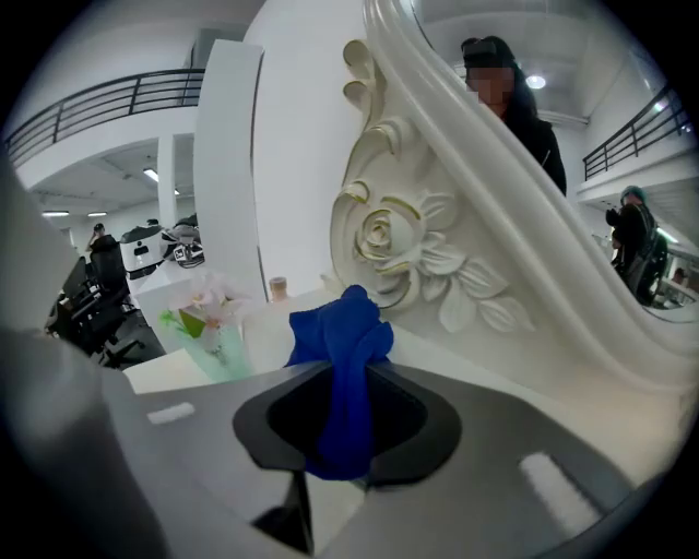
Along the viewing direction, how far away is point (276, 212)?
Around 46.0 centimeters.

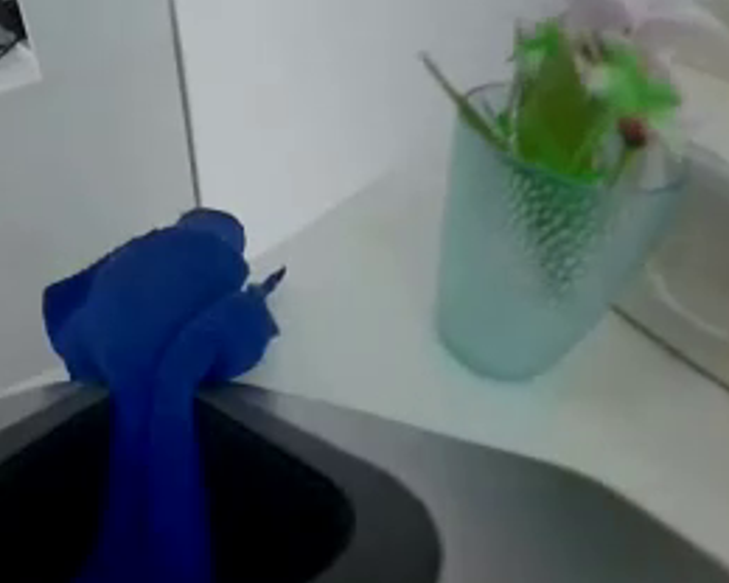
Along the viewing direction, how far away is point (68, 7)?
Around 39.7 centimeters.

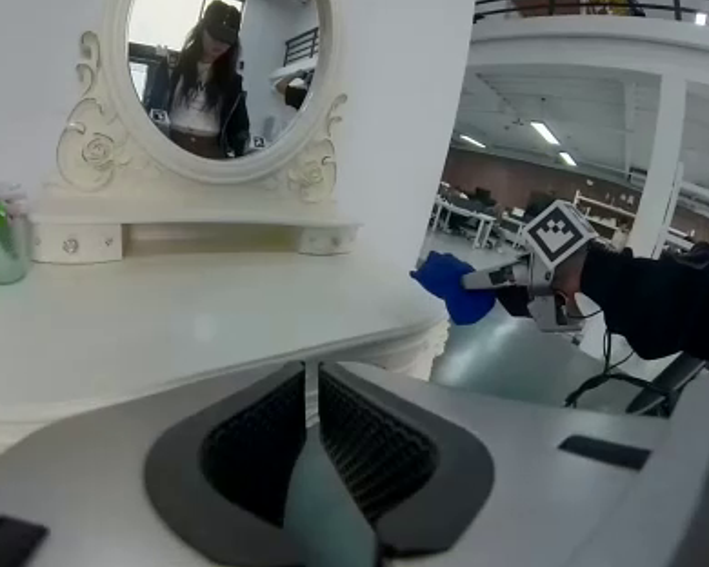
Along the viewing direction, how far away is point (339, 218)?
Around 68.4 centimeters.

